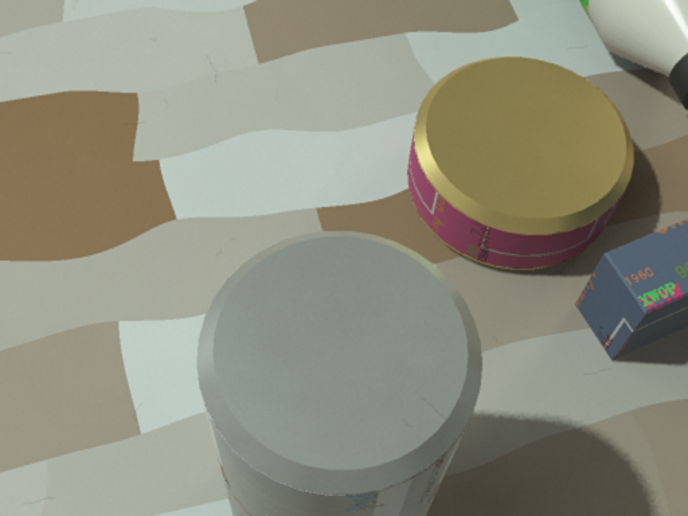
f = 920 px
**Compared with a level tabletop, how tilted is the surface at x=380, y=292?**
0°

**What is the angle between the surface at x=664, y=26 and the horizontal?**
59°

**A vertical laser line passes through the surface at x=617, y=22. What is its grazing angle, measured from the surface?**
4°

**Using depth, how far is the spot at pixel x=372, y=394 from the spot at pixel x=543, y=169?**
16.8 cm

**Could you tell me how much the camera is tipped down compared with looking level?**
60°

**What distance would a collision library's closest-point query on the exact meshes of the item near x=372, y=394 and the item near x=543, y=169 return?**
7.3 cm

